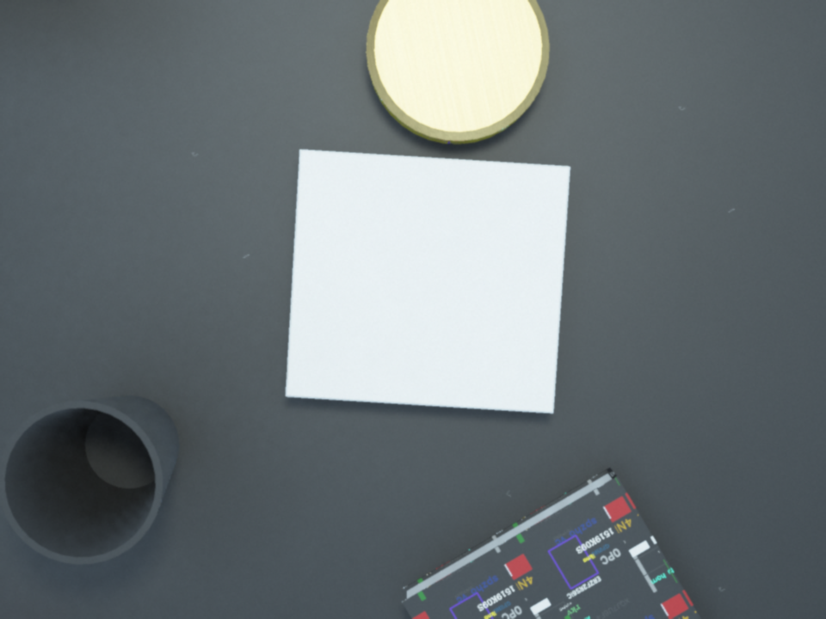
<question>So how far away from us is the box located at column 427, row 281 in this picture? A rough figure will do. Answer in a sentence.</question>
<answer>The depth at the box located at column 427, row 281 is 0.69m.</answer>
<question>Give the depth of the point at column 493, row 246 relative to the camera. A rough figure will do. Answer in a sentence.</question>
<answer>The distance from the camera to the point at column 493, row 246 comes out to 0.69m.</answer>
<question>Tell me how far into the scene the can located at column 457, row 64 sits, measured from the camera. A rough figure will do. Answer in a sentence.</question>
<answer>The distance from the camera to the can located at column 457, row 64 is 0.68m.</answer>
